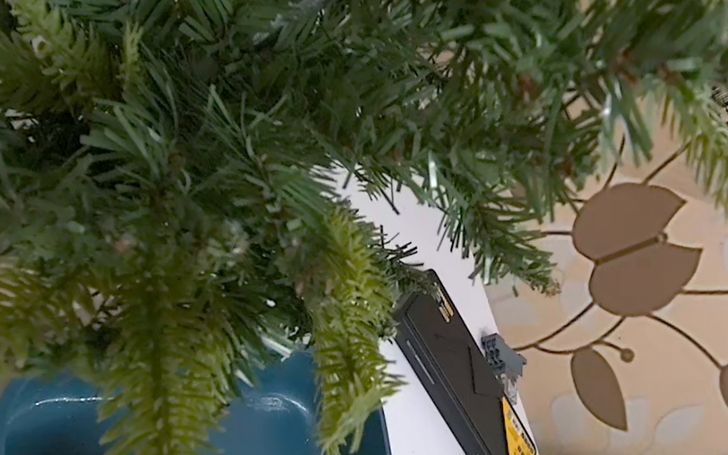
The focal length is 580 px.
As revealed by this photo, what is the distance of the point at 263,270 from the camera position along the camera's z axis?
149 mm

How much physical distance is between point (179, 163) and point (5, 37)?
0.217ft

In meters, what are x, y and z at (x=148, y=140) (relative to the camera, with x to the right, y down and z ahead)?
(-0.052, -0.019, 0.154)

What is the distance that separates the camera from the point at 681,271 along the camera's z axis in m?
0.642

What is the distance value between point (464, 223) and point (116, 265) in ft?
0.379

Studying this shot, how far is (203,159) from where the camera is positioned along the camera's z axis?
0.511ft

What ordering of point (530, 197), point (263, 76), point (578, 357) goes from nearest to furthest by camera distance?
1. point (530, 197)
2. point (263, 76)
3. point (578, 357)

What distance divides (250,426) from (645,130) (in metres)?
0.351

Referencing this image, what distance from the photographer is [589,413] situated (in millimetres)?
715

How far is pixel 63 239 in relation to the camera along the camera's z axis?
135mm

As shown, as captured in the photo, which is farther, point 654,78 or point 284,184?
point 284,184

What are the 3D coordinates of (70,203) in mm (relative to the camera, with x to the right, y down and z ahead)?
(-66, -4, 142)

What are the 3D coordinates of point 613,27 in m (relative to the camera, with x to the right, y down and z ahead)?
(0.052, -0.038, 0.121)

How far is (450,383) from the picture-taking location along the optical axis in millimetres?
565

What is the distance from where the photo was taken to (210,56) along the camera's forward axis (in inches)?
7.24

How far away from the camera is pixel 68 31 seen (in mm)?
169

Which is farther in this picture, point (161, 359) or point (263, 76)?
point (263, 76)

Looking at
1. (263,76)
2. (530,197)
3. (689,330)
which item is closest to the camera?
(530,197)

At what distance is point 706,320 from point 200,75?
2.114 feet

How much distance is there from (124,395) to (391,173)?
8.4 centimetres

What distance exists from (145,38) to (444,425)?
47.8cm

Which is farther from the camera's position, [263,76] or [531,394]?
[531,394]

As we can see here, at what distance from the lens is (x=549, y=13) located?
0.122 m
